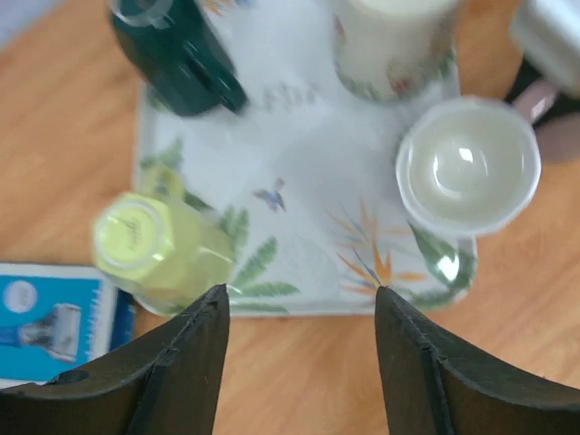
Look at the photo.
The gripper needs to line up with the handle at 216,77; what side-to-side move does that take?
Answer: For the handle at 216,77: 74 millimetres to the left.
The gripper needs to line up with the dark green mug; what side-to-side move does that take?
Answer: For the dark green mug: 106 millimetres to the left.
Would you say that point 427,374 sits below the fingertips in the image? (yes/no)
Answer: Yes.
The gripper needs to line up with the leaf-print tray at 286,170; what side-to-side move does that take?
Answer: For the leaf-print tray: 17 millimetres to the left.
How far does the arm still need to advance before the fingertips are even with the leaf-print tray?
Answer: Approximately 231 millimetres.
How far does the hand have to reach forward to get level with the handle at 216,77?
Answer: About 260 millimetres.
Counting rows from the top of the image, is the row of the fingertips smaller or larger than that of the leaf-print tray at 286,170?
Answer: The row number is larger for the fingertips.
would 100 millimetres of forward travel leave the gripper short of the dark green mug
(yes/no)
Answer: yes
